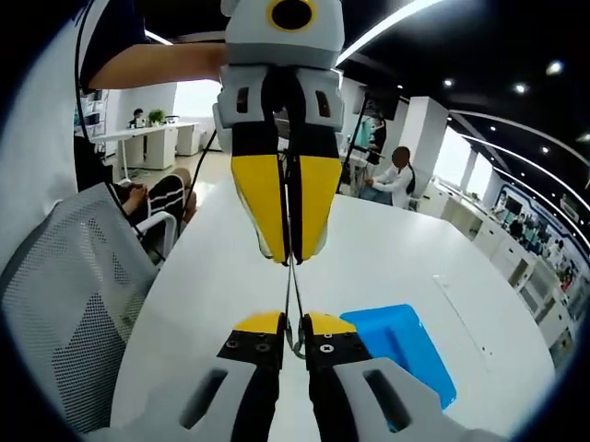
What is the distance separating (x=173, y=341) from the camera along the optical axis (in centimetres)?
16.5

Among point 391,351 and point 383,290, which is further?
point 383,290

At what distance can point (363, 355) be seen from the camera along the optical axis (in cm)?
6.1

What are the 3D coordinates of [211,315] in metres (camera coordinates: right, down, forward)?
(-0.109, 0.116, 0.215)

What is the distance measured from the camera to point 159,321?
0.582ft

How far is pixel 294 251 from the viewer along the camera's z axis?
0.280 ft

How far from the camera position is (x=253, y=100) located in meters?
0.091

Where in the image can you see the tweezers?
(292, 277)

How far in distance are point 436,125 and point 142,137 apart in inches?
228.27

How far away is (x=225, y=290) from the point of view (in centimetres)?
25.7

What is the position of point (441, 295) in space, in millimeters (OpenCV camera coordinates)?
(330, 159, 333)

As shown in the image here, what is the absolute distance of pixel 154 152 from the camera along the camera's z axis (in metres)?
2.501

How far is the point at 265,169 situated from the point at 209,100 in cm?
484.2

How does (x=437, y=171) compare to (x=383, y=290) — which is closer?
(x=383, y=290)

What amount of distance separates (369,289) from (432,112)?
4.520 m

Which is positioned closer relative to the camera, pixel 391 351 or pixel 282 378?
pixel 282 378

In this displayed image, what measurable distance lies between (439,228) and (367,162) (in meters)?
1.678

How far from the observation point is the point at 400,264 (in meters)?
0.410
